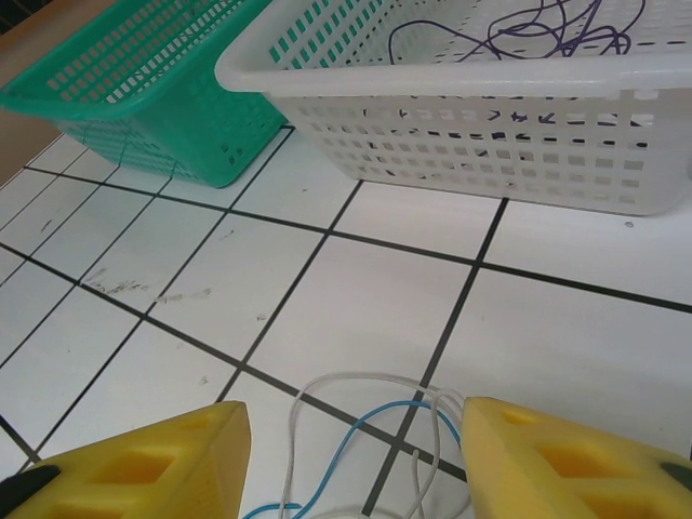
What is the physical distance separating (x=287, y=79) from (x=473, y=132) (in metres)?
0.088

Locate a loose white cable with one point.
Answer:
(355,375)

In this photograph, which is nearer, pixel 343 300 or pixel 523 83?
pixel 523 83

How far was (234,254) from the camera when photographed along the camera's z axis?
0.300m

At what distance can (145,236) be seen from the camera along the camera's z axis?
0.354m

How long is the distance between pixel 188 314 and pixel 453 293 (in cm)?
17.0

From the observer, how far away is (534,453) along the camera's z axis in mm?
66

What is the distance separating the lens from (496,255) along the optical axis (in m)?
0.225

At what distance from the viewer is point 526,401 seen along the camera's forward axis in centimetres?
17.8

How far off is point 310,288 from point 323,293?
0.010 m

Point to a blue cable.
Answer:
[382, 408]

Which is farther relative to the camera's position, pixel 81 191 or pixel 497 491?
pixel 81 191

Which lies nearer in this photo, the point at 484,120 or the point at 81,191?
the point at 484,120

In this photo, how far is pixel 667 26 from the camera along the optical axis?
11.00 inches

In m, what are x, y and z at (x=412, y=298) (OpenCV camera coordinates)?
(0.036, 0.019, 0.228)

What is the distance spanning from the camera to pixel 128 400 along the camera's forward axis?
0.253 meters

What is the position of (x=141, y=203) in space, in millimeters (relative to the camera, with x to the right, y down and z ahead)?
(-187, -55, 389)

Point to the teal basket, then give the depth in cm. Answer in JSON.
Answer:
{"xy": [142, 76], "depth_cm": 46.7}

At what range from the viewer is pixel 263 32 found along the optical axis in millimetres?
251

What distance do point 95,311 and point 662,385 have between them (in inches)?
13.57
